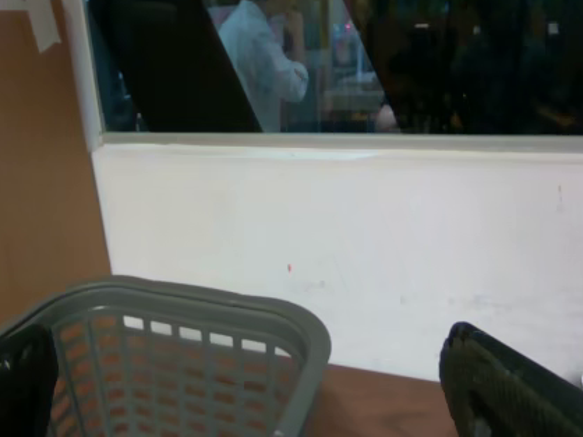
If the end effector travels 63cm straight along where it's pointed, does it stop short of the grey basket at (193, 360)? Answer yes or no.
No.

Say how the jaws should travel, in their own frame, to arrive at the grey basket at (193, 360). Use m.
left 0.055, down 0.287, forward 0.262

